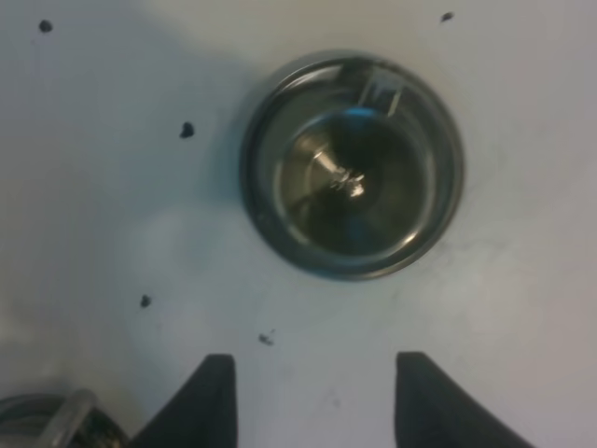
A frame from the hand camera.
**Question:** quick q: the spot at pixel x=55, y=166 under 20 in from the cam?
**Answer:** Yes

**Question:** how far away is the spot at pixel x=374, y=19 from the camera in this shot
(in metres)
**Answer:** 0.235 m

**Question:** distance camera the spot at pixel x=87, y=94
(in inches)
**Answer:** 9.7 in

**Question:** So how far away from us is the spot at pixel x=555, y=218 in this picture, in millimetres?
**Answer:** 252 mm

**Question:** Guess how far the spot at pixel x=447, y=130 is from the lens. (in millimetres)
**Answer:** 242 mm

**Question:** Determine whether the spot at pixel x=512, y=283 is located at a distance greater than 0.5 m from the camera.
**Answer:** No

